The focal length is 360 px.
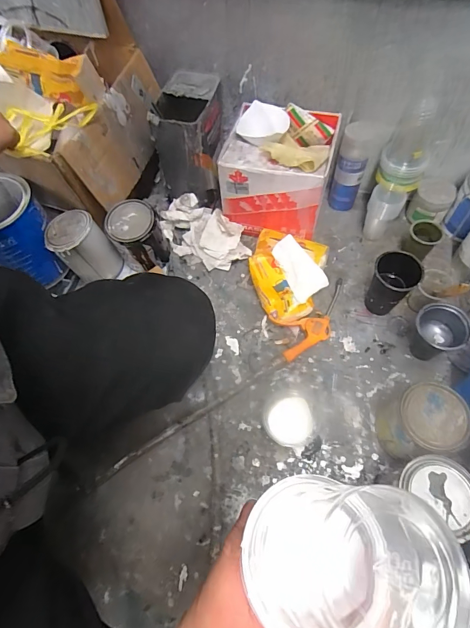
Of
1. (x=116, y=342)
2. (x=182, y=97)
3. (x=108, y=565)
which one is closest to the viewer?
(x=116, y=342)

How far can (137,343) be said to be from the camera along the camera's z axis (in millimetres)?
387

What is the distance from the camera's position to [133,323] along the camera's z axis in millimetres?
394

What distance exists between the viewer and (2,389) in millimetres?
272

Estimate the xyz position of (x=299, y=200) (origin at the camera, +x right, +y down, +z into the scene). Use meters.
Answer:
(0.135, -0.237, 0.772)

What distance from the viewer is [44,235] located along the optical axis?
0.759 meters

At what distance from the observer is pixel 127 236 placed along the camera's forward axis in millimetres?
752

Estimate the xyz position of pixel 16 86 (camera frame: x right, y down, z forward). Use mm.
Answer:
(-401, -416, 675)

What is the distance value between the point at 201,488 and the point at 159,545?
109 millimetres

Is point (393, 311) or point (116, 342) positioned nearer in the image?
point (116, 342)

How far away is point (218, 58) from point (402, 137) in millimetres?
429

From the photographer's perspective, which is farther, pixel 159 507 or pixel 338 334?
pixel 338 334

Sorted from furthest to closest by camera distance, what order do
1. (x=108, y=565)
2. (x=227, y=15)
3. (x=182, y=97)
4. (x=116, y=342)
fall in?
1. (x=182, y=97)
2. (x=227, y=15)
3. (x=108, y=565)
4. (x=116, y=342)

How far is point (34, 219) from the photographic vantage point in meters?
0.747

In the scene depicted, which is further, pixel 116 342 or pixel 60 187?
pixel 60 187

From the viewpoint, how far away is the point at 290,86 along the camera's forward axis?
2.607ft

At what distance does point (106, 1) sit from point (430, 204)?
0.781 m

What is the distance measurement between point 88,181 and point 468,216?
80.0 centimetres

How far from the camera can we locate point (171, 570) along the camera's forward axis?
589mm

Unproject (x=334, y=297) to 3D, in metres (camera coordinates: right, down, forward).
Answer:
(0.223, -0.036, 0.814)

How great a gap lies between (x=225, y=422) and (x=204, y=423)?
40 millimetres

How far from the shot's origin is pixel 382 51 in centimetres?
68.0

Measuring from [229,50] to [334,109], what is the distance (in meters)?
0.252
